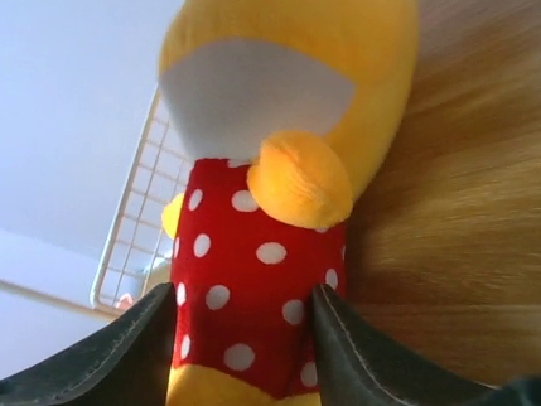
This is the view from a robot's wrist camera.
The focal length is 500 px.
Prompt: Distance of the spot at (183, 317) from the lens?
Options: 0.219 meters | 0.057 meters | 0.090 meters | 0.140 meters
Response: 0.140 meters

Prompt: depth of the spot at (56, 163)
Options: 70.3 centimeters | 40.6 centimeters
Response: 70.3 centimeters

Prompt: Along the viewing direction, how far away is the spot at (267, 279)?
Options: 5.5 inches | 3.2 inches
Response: 5.5 inches

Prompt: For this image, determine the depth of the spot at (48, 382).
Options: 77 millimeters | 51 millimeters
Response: 77 millimeters

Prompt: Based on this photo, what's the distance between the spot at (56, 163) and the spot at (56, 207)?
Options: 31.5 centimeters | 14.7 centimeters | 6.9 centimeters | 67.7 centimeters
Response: 14.7 centimeters

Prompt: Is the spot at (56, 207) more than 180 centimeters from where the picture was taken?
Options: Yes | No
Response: No

